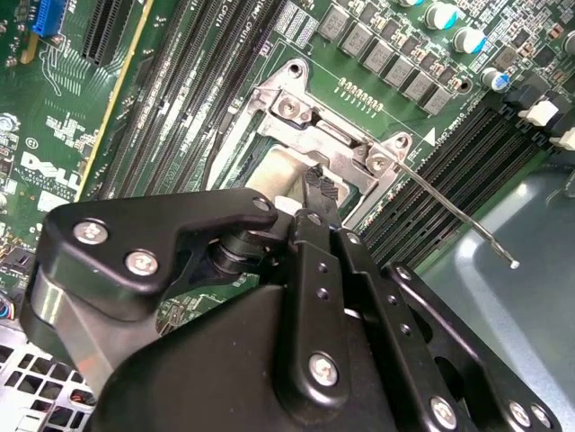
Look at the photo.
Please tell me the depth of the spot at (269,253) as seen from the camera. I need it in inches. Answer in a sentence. The distance between the lens and the spot at (269,253) is 4.5 inches.
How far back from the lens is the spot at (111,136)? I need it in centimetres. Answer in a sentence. From the lens, the spot at (111,136) is about 13.3 centimetres away.
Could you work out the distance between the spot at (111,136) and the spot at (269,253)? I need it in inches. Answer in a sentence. The distance of the spot at (111,136) from the spot at (269,253) is about 3.0 inches.
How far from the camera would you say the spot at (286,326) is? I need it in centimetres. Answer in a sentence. From the viewpoint of this photo, the spot at (286,326) is 7.4 centimetres away.
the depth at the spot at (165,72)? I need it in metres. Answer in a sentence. The spot at (165,72) lies at roughly 0.138 metres from the camera.
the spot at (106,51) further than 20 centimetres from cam No.
